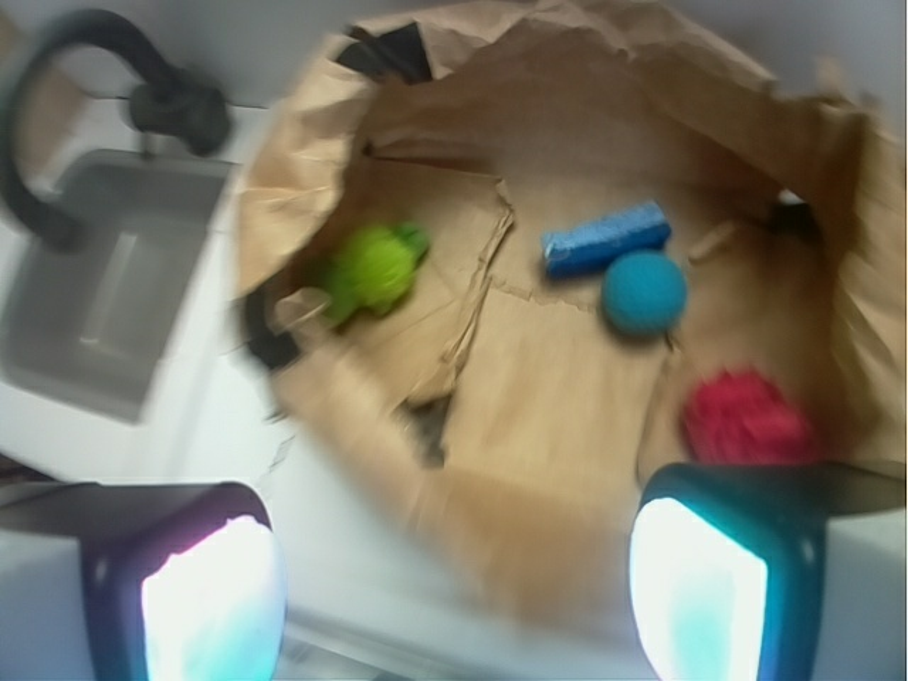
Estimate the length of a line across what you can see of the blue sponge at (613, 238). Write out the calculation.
Physical size ≈ 6.8 cm
Edges: (545, 260), (668, 222)
Apparent size = √((668 - 545)² + (260 - 222)²) = 129 px
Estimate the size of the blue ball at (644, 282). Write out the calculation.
Physical size ≈ 4.1 cm
Edges: (644, 251), (644, 334)
Apparent size = 334 - 251 = 83 px
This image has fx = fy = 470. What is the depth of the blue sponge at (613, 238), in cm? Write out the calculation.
Depth = focal length × physical size / apparent size = 470 × 6.8 / 129 = 24.8 cm
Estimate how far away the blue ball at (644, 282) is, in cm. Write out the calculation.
Depth = focal length × physical size / apparent size = 470 × 4.1 / 83 = 23.2 cm
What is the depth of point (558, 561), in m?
0.228
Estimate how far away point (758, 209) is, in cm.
24.7
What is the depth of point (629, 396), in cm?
24.6
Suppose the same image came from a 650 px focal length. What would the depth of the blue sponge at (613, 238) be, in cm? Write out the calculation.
Depth = focal length × physical size / apparent size = 650 × 6.8 / 129 = 34.3 cm
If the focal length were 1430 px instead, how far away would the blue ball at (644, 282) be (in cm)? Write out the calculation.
Depth = focal length × physical size / apparent size = 1430 × 4.1 / 83 = 70.6 cm
